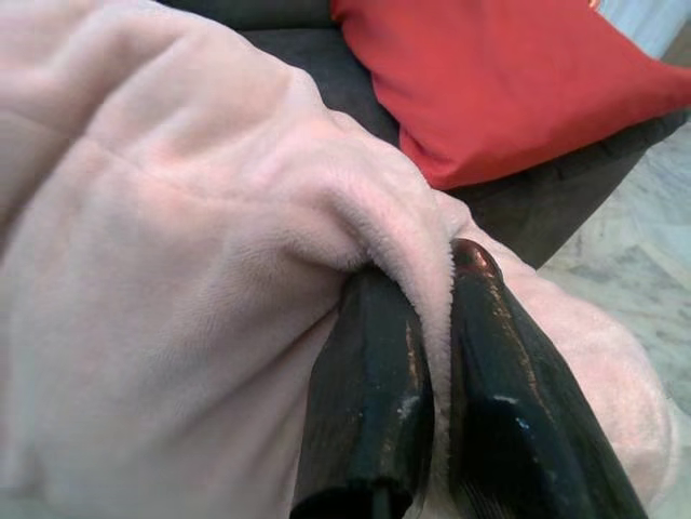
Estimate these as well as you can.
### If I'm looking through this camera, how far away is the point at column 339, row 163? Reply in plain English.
The image puts the point at column 339, row 163 at a depth of 7.9 centimeters.

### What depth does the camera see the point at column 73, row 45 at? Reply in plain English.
From the lens, the point at column 73, row 45 is about 10.6 centimeters away.

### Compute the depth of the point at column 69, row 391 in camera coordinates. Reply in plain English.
The point at column 69, row 391 has a depth from the camera of 9.3 centimeters.

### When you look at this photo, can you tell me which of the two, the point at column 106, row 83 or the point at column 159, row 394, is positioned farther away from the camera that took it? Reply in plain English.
When the point at column 106, row 83 and the point at column 159, row 394 are compared by camera distance, the farther is the point at column 106, row 83.

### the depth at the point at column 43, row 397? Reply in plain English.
In camera coordinates, the point at column 43, row 397 has a depth of 9.5 centimeters.

